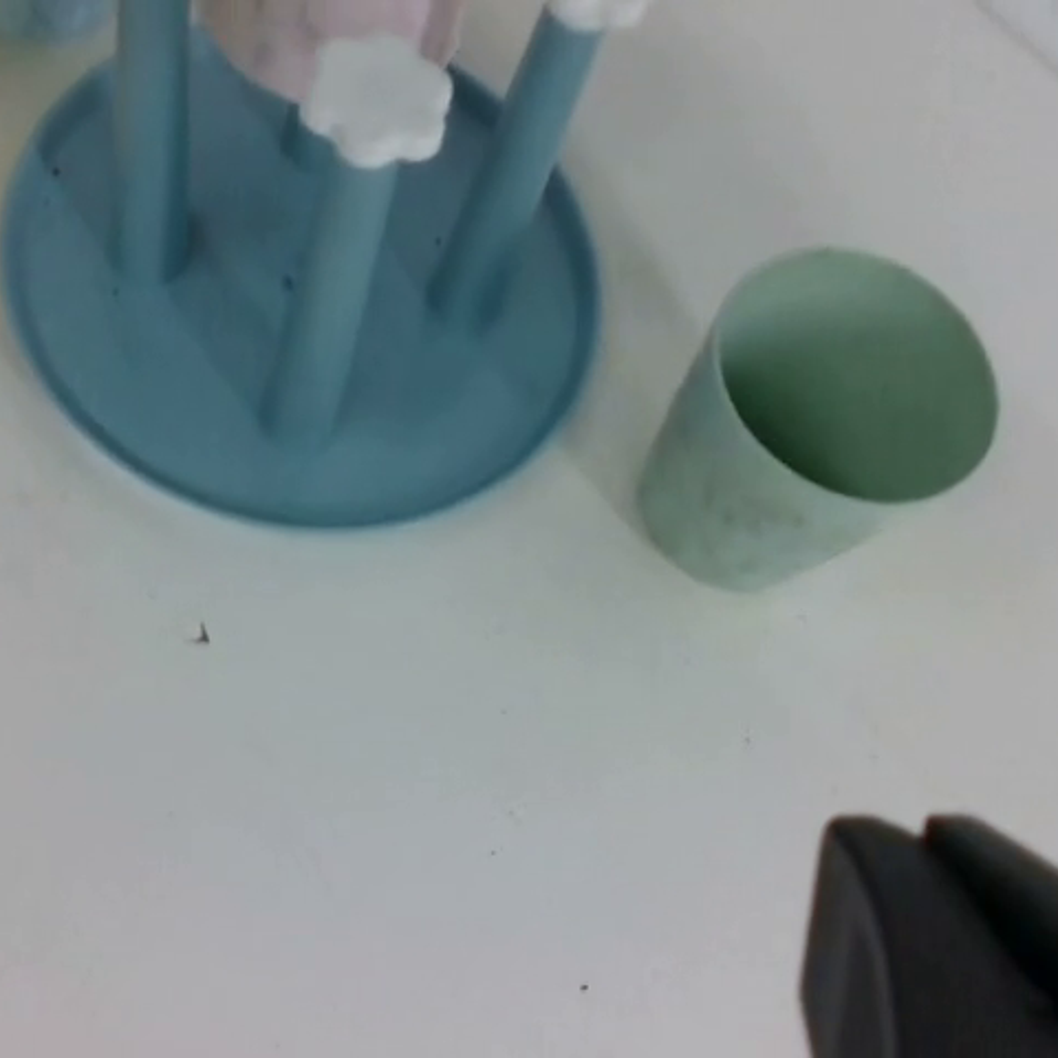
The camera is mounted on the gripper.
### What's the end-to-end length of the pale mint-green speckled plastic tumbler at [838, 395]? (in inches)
~4.1in

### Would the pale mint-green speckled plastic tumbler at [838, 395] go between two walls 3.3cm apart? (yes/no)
No

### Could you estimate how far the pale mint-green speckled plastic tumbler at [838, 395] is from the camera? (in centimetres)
~40.2cm

